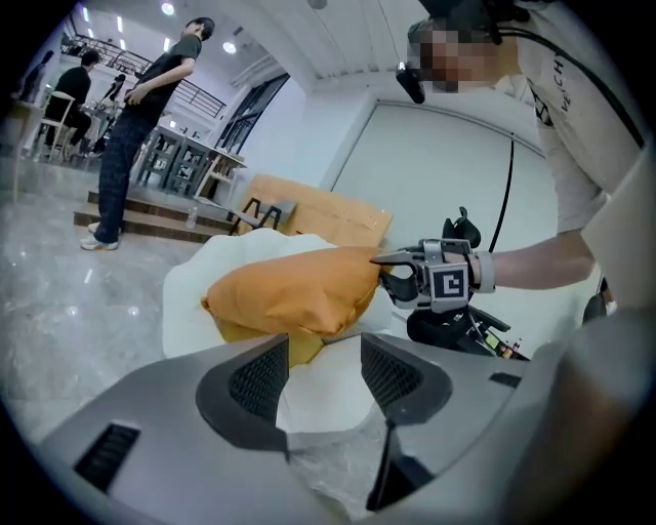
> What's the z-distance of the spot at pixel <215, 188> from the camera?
2.506m
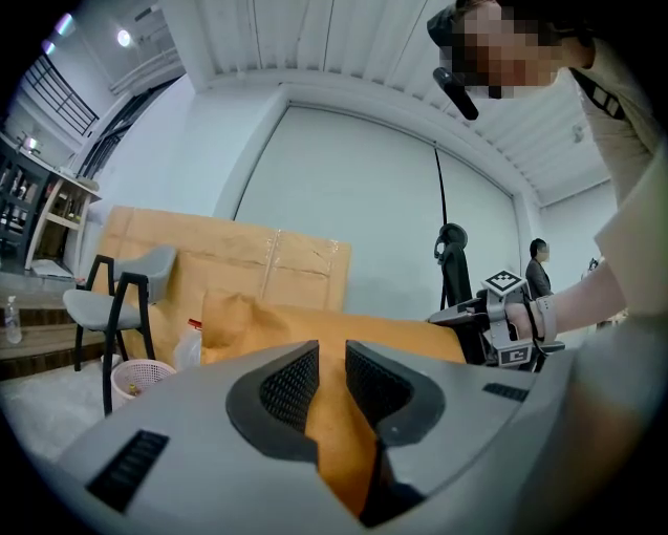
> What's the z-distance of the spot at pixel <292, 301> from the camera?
0.754m
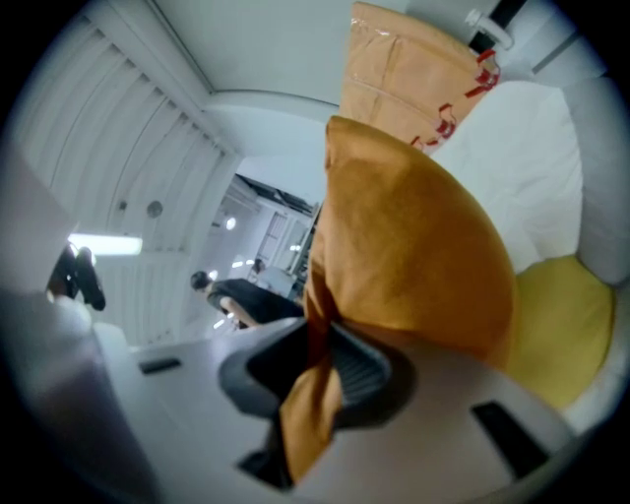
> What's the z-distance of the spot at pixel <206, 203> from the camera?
2.052m
